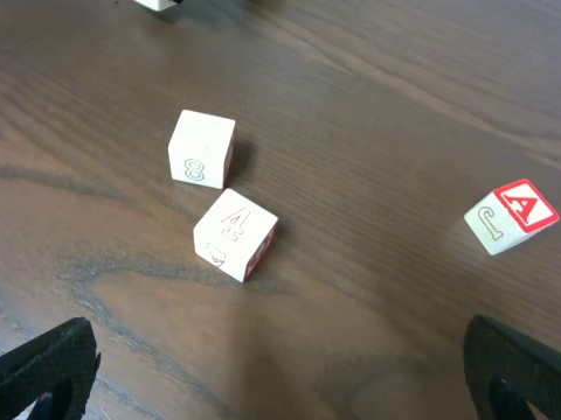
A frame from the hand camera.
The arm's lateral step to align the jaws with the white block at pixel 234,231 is 0.7 inches left.
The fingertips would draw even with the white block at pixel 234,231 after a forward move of 3.3 inches.
